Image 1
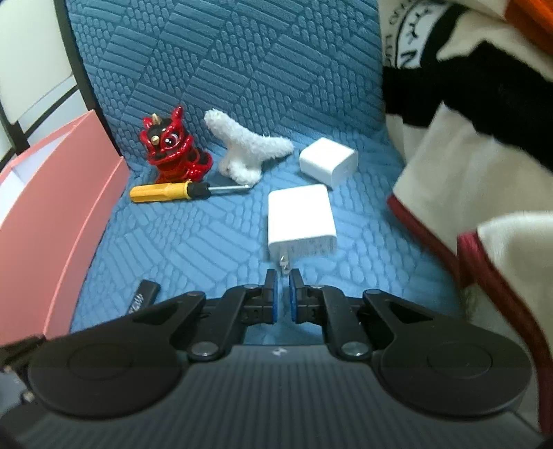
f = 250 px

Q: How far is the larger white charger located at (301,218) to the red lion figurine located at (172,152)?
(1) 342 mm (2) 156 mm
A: (2)
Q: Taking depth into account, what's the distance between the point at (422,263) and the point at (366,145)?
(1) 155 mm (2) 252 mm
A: (1)
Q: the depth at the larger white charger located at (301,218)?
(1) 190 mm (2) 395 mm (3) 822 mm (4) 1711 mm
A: (1)
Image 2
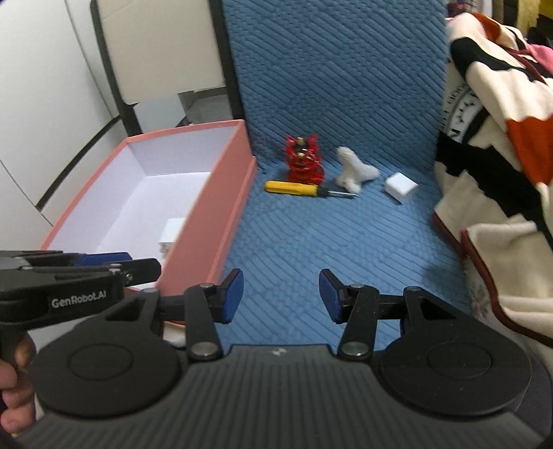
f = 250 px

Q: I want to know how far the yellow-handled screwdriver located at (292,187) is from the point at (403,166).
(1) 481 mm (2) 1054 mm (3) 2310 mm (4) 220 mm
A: (4)
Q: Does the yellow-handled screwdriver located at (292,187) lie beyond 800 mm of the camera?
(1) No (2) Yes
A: (1)
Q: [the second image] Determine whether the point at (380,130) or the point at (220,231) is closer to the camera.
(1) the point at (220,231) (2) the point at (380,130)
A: (1)
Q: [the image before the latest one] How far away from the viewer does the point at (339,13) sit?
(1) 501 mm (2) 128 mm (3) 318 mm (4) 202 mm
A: (4)
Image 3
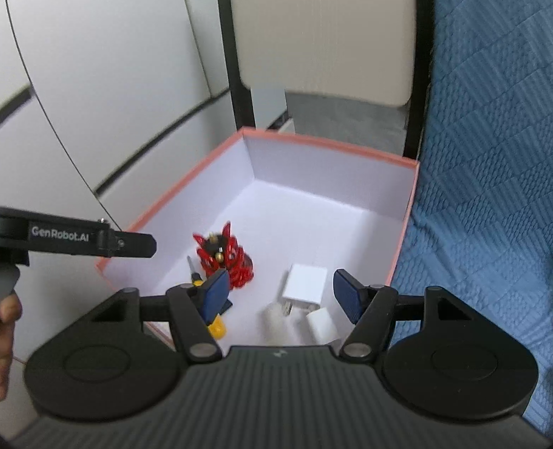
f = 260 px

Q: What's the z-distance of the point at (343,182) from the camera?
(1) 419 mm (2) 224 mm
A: (1)
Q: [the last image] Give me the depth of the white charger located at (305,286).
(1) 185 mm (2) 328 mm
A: (2)
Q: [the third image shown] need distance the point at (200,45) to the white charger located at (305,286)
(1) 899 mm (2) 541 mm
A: (2)
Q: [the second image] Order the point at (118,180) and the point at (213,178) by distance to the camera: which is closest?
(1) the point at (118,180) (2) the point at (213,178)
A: (2)
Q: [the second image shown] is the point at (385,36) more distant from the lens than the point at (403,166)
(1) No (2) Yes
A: (1)
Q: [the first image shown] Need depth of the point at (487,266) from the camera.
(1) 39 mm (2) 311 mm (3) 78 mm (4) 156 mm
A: (3)
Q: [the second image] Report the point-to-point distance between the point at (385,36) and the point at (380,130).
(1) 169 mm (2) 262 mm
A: (1)
